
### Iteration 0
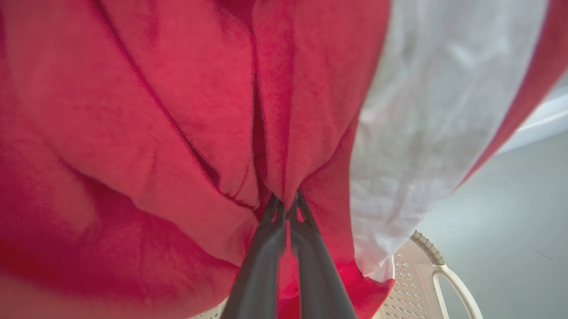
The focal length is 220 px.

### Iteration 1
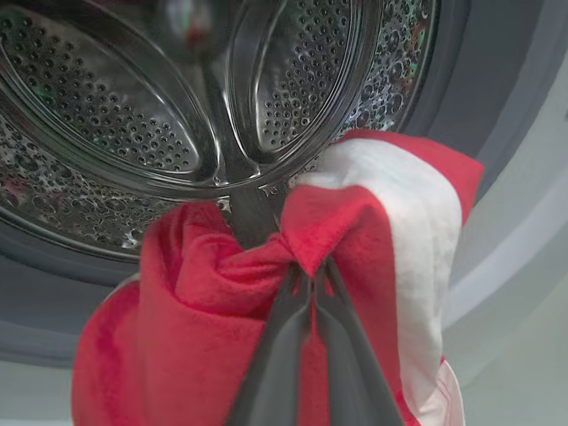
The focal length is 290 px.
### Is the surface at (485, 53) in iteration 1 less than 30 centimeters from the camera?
Yes

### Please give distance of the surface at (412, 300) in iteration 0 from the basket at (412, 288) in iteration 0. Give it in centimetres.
1.4

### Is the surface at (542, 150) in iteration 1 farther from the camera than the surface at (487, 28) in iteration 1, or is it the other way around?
surface at (542, 150) in iteration 1

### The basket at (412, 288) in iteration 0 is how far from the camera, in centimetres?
22.3

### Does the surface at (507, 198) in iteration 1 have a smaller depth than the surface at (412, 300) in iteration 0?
Yes

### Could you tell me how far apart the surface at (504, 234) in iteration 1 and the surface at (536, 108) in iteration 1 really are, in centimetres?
9.4

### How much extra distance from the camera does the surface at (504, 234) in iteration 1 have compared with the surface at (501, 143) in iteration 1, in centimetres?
4.1

